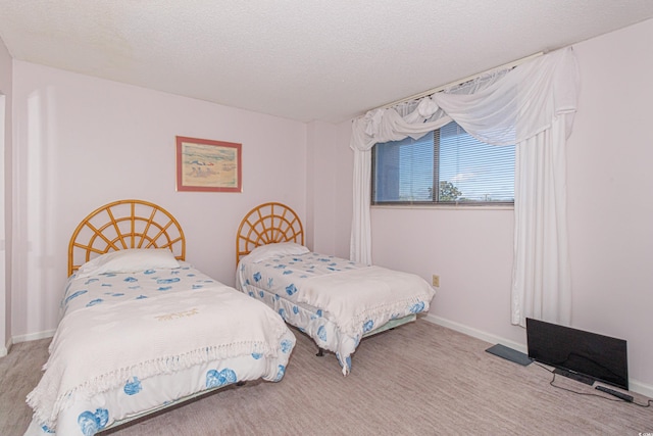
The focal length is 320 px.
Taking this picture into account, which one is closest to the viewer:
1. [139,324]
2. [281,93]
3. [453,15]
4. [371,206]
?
[139,324]

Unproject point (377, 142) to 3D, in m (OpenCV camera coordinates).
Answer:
(0.62, -0.93, 3.89)

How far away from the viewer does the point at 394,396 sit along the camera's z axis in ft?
6.72

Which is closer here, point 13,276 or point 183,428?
point 183,428

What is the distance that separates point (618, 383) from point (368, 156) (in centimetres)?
303

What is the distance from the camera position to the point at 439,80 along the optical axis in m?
3.03

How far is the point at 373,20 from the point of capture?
2068mm

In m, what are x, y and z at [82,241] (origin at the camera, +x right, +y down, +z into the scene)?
(-2.35, 0.23, 3.03)

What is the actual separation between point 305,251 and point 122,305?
230 centimetres

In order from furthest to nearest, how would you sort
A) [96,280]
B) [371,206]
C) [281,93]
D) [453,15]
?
[371,206]
[281,93]
[96,280]
[453,15]

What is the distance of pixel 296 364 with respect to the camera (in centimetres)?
247

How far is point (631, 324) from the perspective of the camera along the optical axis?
2.15 meters

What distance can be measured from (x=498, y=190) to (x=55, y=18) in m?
3.61

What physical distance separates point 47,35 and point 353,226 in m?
3.36

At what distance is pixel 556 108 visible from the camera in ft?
7.88

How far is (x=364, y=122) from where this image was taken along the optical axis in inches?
157

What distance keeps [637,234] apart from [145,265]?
3.81 m

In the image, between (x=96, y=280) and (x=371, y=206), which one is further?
(x=371, y=206)

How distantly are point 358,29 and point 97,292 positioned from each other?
2562 mm

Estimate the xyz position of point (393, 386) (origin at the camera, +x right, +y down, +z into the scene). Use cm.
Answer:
(46, 116, 217)

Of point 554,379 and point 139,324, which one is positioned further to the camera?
point 554,379

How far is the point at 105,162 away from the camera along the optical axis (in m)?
3.13

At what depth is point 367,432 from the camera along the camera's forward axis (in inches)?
67.7
